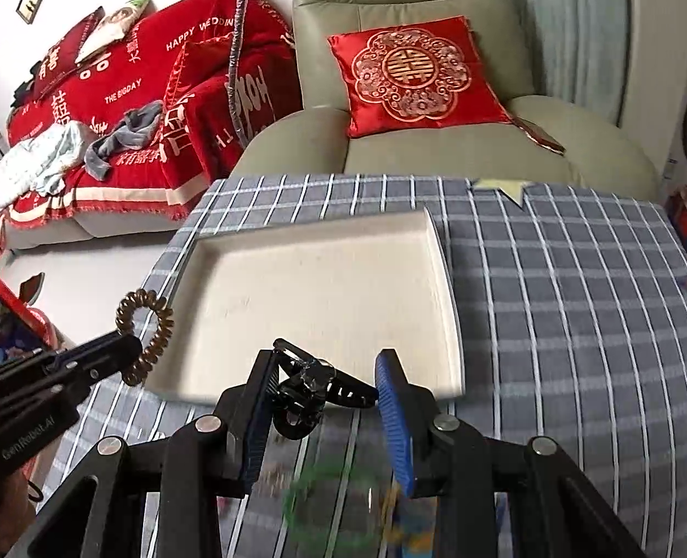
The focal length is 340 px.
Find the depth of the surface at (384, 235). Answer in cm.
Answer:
38.7 centimeters
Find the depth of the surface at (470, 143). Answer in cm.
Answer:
65.5 centimeters
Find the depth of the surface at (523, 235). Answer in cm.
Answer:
35.7 centimeters
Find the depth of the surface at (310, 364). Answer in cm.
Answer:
11.7 centimeters
